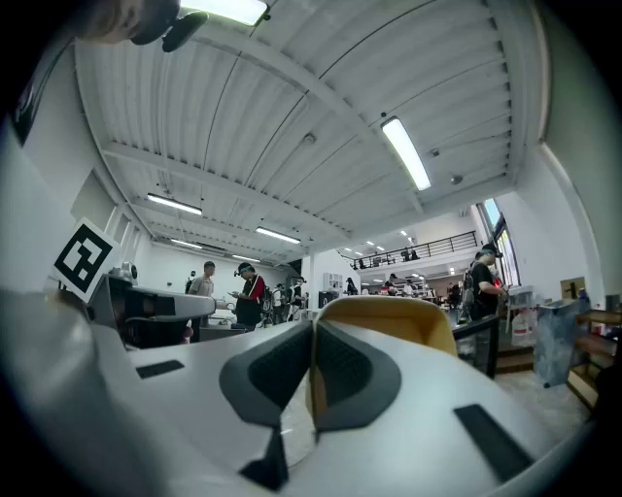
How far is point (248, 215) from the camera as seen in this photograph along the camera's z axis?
3.099 m

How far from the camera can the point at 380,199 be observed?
2.475 m

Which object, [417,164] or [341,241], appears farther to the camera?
[341,241]

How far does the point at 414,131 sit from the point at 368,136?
1.907 ft

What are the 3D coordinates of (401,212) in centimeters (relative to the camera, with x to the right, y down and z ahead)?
(187.1, -75.3, 278.7)

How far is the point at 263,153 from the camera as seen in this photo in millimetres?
1655

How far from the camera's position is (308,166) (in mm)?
1879

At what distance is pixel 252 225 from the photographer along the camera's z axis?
3.580 m

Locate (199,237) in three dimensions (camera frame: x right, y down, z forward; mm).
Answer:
(-3803, -344, 4190)

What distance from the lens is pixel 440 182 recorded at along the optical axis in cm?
186.7

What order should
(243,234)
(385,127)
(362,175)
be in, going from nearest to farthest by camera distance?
(385,127), (362,175), (243,234)

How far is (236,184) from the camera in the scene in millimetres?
2137

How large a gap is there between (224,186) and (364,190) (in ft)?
7.535

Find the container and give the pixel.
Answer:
(398, 315)

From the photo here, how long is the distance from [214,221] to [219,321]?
2.707 metres

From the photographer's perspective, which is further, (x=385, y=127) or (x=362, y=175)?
(x=362, y=175)

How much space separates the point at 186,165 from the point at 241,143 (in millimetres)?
1066

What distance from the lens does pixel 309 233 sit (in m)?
3.983
